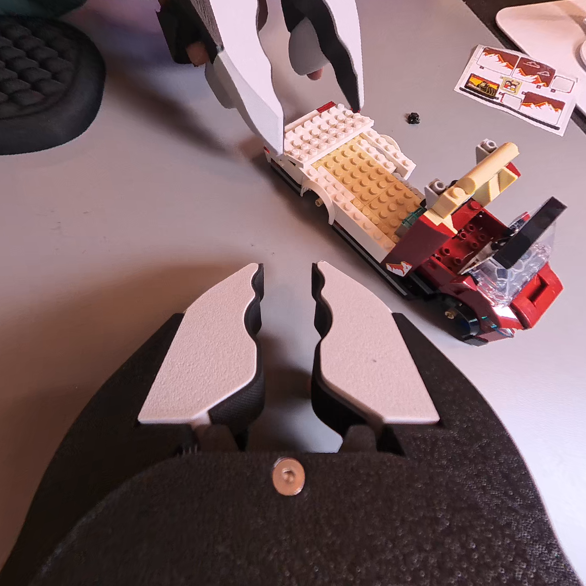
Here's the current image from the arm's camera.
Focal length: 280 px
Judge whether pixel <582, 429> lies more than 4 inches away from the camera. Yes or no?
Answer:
yes
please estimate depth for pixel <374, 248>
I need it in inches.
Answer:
6.3 inches
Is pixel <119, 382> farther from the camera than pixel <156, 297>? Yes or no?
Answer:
no
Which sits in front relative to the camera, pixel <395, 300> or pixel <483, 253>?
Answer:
pixel <483, 253>
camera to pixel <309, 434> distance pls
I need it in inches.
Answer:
5.6 inches
